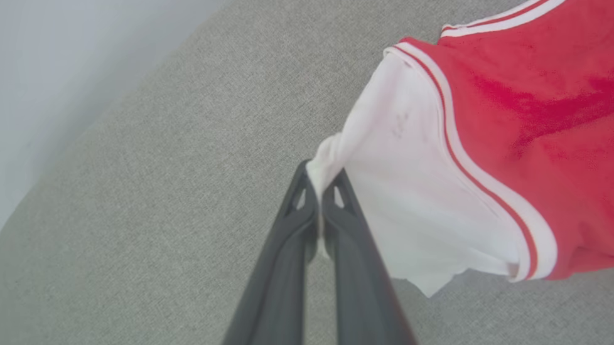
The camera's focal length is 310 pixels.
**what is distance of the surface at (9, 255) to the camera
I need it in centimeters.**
32.8

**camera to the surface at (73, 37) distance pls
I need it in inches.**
15.4

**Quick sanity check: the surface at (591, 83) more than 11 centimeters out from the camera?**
Yes

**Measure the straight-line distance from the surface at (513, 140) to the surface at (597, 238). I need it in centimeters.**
7.1

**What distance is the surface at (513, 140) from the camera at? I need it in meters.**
0.179

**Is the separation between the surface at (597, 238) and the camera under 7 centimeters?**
No

